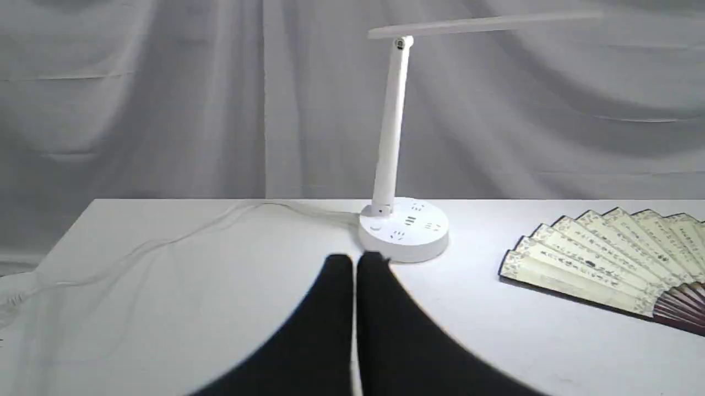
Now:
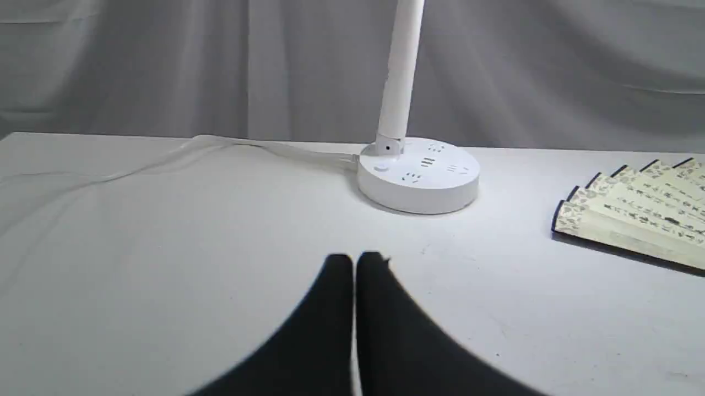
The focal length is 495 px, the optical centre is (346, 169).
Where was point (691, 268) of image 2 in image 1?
[595, 302]
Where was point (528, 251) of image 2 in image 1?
[480, 291]
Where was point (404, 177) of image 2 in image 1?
[392, 235]
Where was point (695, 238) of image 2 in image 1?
[603, 278]
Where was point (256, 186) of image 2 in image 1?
[283, 242]
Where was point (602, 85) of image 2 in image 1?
[576, 116]
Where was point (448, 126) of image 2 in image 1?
[440, 155]
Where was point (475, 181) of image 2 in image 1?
[444, 236]
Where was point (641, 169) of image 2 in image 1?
[576, 218]
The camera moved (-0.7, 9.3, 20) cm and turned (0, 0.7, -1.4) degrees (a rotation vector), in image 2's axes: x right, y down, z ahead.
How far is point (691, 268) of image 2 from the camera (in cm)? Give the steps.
In image 1: (595, 302)
Lens distortion: small
Without the rotation = (595, 302) rotated by (0, -0.7, 1.4) degrees = (584, 307)
Shift in x = 584 - 691 = -107 px
Pixels from centre = 584 - 346 = 238 px
Depth = (focal length × move right - pixels from centre × move ahead) / shift = (495 × (-0.7) - 238 × 20) / (-107) = (-346.5 - 4760) / (-107) = -5106.5 / (-107) = 47.7 cm
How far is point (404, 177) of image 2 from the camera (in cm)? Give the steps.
In image 1: (392, 235)
Lens distortion: small
Without the rotation = (392, 235) rotated by (0, -0.7, 1.4) degrees = (384, 236)
Shift in y = 236 - 177 = 59 px
Pixels from centre = 236 - 169 = 67 px
Depth = (focal length × move down - pixels from centre × move ahead) / shift = (495 × 9.3 - 67 × 20) / 59 = (4603.5 - 1340) / 59 = 3263.5 / 59 = 55.3 cm
